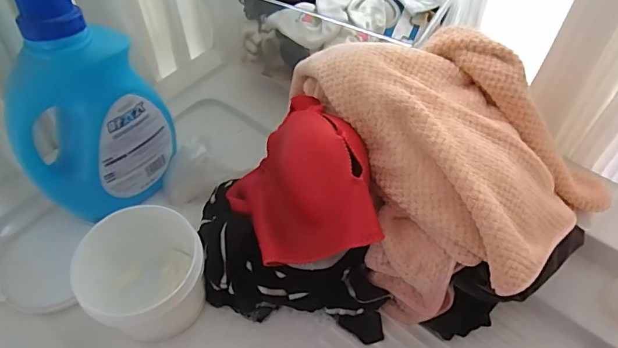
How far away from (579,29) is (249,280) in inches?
17.28

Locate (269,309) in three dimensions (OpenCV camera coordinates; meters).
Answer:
(-0.046, 0.158, 0.532)

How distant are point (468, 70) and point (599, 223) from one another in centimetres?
33.2

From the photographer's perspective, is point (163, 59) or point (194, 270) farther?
point (163, 59)

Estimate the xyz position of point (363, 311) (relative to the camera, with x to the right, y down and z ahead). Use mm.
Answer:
(63, 158, 526)

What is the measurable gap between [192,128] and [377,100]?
33.7 centimetres

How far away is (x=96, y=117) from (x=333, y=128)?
283mm

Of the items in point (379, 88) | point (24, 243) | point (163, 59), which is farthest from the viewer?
point (163, 59)

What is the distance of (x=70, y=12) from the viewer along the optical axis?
452 millimetres

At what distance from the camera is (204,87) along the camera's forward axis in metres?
0.79

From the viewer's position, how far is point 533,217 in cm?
45.4

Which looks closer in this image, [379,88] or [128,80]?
[379,88]

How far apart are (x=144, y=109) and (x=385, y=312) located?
373mm

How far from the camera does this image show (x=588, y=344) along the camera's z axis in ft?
1.70

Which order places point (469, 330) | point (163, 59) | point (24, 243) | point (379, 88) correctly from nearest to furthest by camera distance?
1. point (379, 88)
2. point (469, 330)
3. point (24, 243)
4. point (163, 59)

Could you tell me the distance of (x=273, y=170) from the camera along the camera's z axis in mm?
562

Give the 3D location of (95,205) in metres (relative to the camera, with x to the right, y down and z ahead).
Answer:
(-0.287, 0.042, 0.612)

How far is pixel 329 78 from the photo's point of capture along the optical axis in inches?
18.77

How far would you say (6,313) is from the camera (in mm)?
550

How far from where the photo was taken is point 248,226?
0.51 metres

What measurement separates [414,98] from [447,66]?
98mm

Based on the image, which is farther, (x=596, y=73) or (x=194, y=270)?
(x=596, y=73)

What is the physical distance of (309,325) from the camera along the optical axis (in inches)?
20.55
